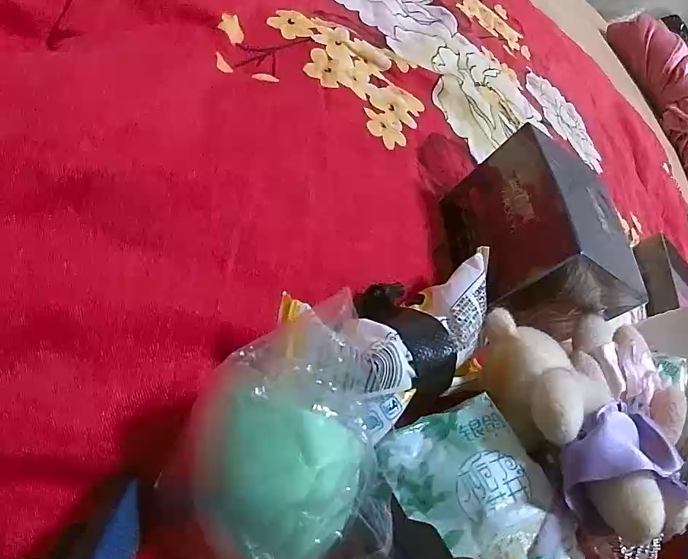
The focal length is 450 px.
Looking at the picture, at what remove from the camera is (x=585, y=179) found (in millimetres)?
198

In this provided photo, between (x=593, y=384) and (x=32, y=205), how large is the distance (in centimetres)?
19.0

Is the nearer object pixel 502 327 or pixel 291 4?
pixel 502 327

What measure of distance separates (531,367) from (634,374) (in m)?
0.07

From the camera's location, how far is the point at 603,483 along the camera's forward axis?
10.1 cm

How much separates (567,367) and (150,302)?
0.458ft

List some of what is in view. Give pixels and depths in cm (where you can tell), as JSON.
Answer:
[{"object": "purple dress", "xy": [587, 433], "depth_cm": 11.5}, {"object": "clear bag", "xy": [286, 484]}, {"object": "dark box", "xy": [535, 220], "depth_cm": 17.8}]

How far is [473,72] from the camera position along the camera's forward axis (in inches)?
12.07

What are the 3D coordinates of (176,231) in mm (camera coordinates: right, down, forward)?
(-50, -16, 131)

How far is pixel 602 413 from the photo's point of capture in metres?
0.12

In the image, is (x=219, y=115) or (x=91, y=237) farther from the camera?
(x=219, y=115)

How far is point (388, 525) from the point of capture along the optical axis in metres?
0.09

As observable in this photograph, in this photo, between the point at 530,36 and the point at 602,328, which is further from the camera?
the point at 530,36

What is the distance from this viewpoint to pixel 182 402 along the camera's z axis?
0.12m

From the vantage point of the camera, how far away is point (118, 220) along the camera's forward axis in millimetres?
121

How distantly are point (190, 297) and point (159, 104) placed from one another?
0.08 metres

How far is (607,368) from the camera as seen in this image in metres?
0.17

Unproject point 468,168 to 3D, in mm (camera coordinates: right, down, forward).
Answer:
(71, -63, 242)
